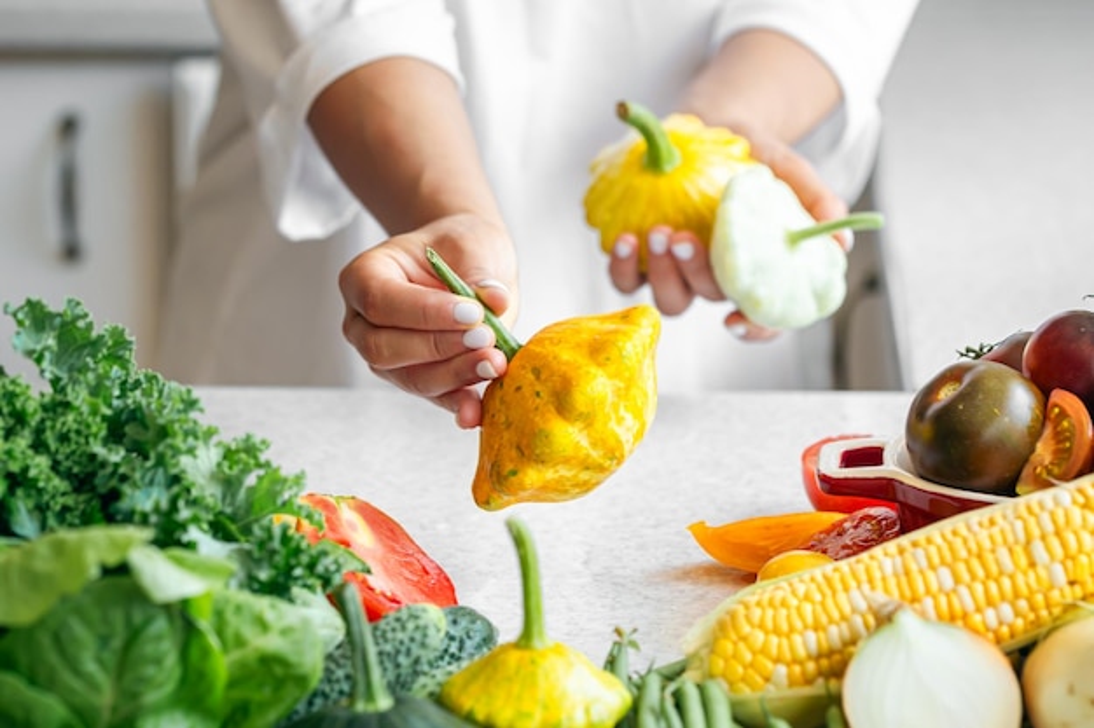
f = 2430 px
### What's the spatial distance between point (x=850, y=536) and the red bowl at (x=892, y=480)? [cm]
Approximately 4.4 cm

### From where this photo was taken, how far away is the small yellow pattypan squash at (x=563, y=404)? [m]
Approximately 0.980 m

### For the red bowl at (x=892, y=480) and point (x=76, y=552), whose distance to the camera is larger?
The red bowl at (x=892, y=480)

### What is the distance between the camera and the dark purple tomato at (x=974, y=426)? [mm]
Approximately 962 mm

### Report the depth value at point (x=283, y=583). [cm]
Approximately 83.9 cm

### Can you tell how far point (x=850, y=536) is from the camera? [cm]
Approximately 104.4 cm

